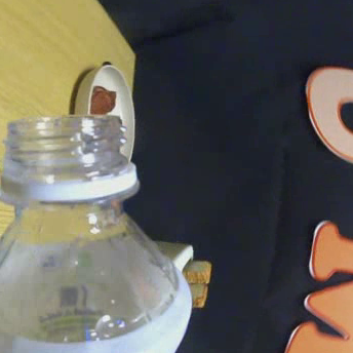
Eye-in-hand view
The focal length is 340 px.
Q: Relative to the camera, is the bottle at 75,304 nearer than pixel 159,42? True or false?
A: True.
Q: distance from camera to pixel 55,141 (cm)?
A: Somewhere near 6.8 centimeters.
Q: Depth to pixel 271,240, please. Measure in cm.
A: Depth: 61.0 centimeters.
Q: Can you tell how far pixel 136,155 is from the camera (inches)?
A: Approximately 28.2 inches.
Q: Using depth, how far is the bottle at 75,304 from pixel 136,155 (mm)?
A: My estimate is 660 millimeters.
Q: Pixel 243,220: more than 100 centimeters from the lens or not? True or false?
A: False.
